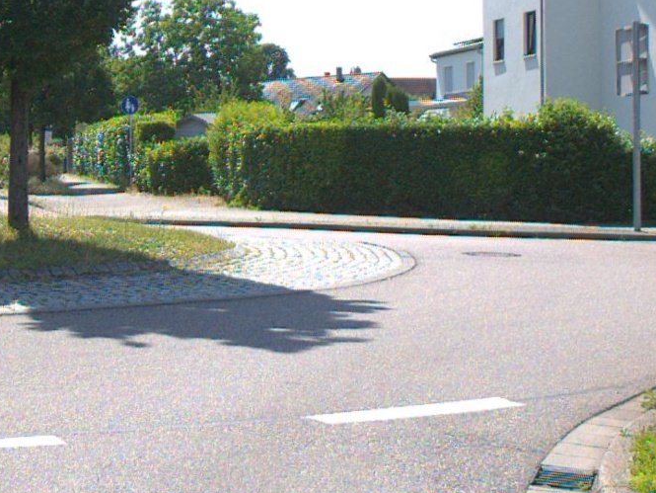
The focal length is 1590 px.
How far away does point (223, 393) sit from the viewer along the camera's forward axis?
33.2 feet

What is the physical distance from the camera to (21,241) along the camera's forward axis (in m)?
18.2

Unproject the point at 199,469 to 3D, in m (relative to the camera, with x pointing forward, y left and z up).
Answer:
(7.91, 0.64, -1.05)

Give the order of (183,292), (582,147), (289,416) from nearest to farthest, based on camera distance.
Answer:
(289,416) < (183,292) < (582,147)

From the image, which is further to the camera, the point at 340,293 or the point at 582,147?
the point at 582,147

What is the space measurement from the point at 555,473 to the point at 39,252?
9618mm

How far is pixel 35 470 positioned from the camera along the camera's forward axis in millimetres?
7721

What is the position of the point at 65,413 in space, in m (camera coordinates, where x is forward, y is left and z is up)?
(9.17, 1.52, -0.92)

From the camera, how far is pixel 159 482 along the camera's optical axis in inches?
298

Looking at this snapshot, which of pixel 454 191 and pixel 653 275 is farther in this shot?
pixel 454 191

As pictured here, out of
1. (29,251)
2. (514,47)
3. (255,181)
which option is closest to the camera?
(29,251)

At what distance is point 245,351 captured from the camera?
1200 cm

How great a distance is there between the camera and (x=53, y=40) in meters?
18.0

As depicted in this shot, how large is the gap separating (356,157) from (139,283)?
20704mm

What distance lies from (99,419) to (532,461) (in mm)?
2389

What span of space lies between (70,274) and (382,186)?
2013 centimetres

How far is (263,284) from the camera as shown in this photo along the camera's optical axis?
54.9 ft

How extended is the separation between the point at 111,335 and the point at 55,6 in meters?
6.18

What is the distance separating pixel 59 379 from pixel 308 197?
2731 centimetres

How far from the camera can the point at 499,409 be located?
9.95 meters

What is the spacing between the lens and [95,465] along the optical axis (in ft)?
25.9

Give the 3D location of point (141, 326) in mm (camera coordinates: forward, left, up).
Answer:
(13062, 1534, -630)

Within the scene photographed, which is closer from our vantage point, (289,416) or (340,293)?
(289,416)
